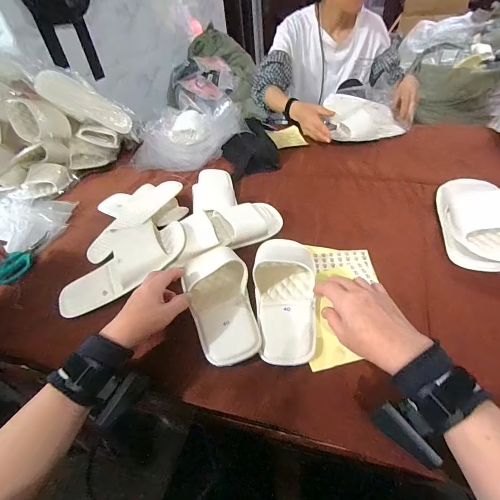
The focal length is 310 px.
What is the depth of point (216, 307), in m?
0.455
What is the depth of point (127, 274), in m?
0.499
